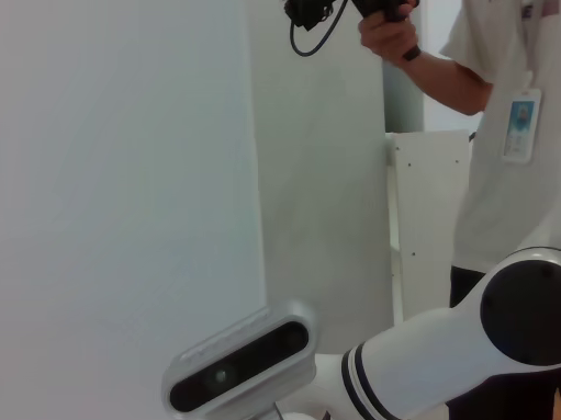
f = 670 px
Prompt: Tell me the distance from the camera to pixel [179, 35]. Measure in m.
Response: 0.714

Prompt: Taking the person at [531, 91] as the reference, how far behind it is pixel [296, 159] in depth? Measure in m.
Response: 0.855

Prompt: How far does pixel [389, 302] lie from the point of view of this shot? Measure in m.
Response: 1.889

Prompt: What's the camera's distance to pixel [198, 23]? Measure in m.
Response: 0.714

Prompt: camera to pixel [418, 271] longer than camera to pixel [467, 407]?
Response: Yes.

